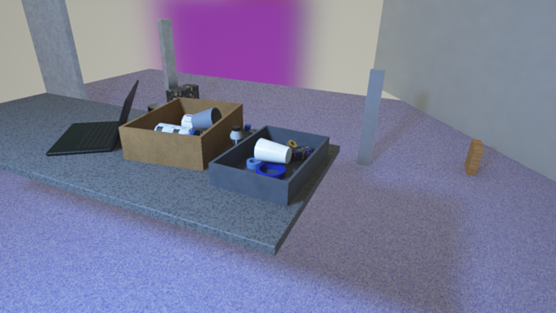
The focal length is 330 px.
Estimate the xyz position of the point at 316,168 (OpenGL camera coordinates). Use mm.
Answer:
(130, -41, -1124)

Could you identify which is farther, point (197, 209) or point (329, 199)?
point (329, 199)

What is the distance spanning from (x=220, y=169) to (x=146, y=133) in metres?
0.31

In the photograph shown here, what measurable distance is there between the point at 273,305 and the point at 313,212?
0.87m

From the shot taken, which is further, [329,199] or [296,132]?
[329,199]

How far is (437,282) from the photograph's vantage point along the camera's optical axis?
1857 millimetres

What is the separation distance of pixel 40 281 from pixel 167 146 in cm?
134.3

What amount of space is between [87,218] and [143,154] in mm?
1511

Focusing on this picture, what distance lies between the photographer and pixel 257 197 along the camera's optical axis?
0.96 m

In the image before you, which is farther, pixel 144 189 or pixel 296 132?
pixel 296 132

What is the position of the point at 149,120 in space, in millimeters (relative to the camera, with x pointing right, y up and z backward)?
(-490, 136, -1259)

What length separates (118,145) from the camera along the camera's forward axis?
126.8 cm

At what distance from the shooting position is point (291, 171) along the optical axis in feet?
3.63

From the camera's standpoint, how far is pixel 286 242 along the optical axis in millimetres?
2126

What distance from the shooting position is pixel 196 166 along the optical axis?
1.10m

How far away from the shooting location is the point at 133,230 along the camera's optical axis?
86.27 inches

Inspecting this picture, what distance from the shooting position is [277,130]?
127.9 cm
